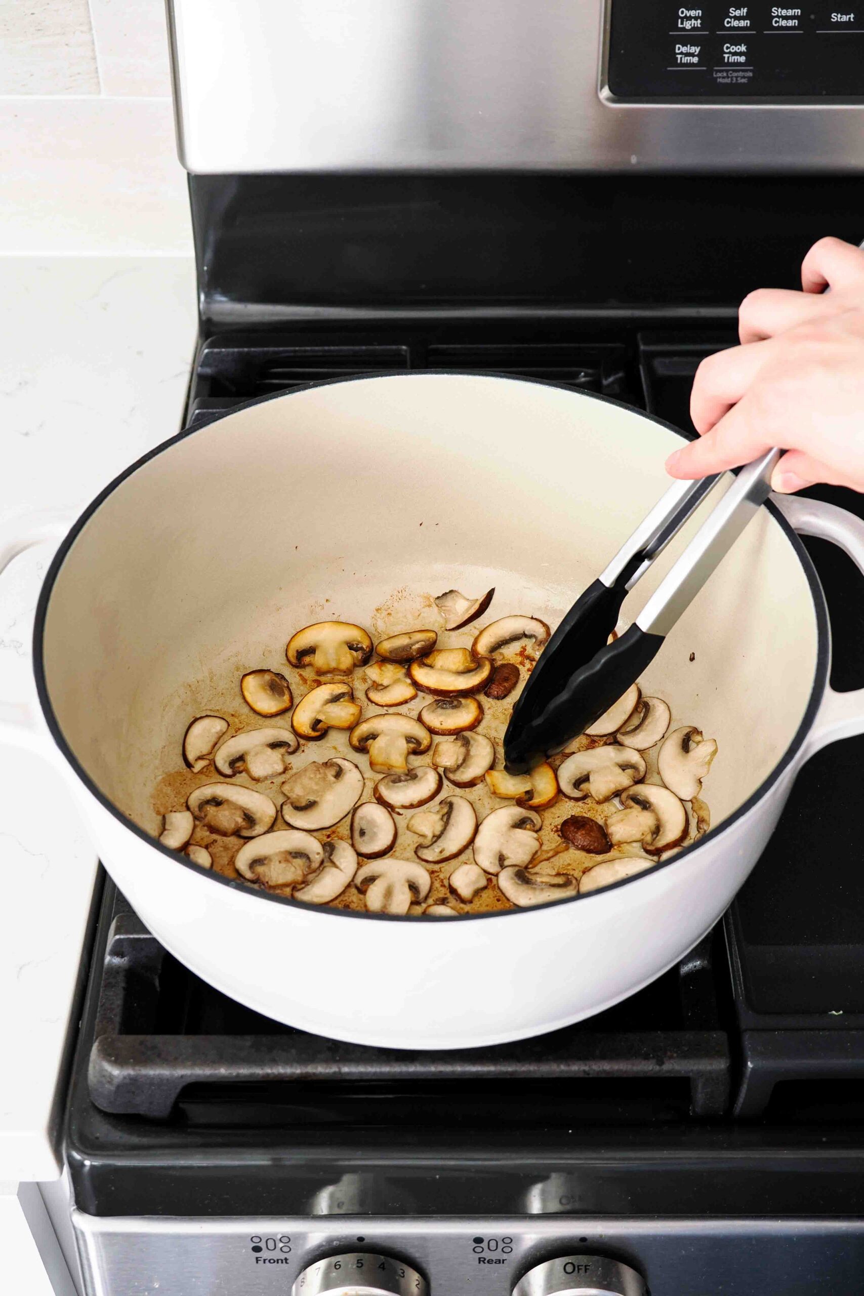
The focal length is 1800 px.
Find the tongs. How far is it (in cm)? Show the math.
Location: (594, 616)
Edges: (506, 766), (771, 450)
Size in pixels = sqrt((771 - 506)^2 + (766 - 450)^2) = 412 px
Real size ≈ 16.1 cm
Distance = focal length * real size / size in pixels = 1800 * 16.1 / 412 = 70.3 cm
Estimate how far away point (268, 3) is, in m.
0.767
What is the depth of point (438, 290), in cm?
88.6
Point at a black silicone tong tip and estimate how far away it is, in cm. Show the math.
Location: (577, 696)
Edges: (505, 764), (647, 633)
Size in pixels = sqrt((647 - 505)^2 + (764 - 633)^2) = 193 px
Real size ≈ 7.5 cm
Distance = focal length * real size / size in pixels = 1800 * 7.5 / 193 = 69.9 cm
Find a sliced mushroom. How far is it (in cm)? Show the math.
Location: (280, 858)
Edges: (235, 866), (323, 852)
Size in pixels = sqrt((323 - 235)^2 + (866 - 852)^2) = 89 px
Real size ≈ 3.5 cm
Distance = focal length * real size / size in pixels = 1800 * 3.5 / 89 = 70.8 cm
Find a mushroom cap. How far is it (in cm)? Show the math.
Location: (232, 809)
Edges: (187, 799), (274, 818)
Size in pixels = sqrt((274 - 187)^2 + (818 - 799)^2) = 89 px
Real size ≈ 3.6 cm
Distance = focal length * real size / size in pixels = 1800 * 3.6 / 89 = 72.8 cm
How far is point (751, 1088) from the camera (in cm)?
61.9
